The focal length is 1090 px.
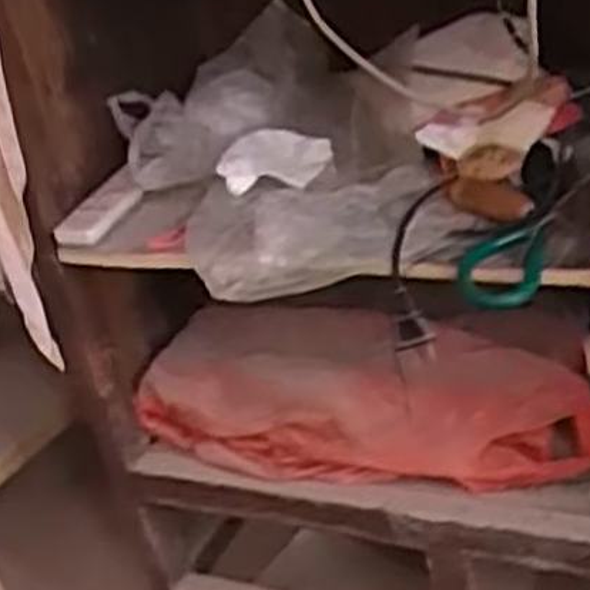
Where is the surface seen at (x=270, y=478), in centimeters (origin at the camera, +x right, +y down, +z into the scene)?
(-2.1, 15.8, 94.2)

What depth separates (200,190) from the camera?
2.817 ft

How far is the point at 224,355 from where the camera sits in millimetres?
976

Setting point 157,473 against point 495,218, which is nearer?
point 495,218

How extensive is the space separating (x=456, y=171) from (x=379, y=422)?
0.667ft

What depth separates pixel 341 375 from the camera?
2.895 feet

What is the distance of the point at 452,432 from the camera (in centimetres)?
85.0

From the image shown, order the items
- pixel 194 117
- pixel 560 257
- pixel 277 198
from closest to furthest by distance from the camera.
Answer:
pixel 560 257 → pixel 277 198 → pixel 194 117

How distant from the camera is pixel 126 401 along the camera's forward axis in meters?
0.980

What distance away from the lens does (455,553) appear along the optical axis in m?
0.862

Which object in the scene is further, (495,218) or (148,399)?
(148,399)

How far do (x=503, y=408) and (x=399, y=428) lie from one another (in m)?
0.082

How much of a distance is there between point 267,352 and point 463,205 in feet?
0.822

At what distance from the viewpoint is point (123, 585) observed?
1229 mm

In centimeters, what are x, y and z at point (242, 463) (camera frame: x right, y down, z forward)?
(-4.5, 14.7, 95.4)

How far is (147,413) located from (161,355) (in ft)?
0.179

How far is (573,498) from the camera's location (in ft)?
2.741

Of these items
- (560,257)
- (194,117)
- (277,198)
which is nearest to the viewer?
(560,257)

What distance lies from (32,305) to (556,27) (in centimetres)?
53.1

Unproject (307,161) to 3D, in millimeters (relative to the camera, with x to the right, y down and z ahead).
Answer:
(9, -103, 850)

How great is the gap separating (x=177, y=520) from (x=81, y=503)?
369 millimetres

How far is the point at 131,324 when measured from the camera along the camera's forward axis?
100.4 centimetres

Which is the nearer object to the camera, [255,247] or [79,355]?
[255,247]
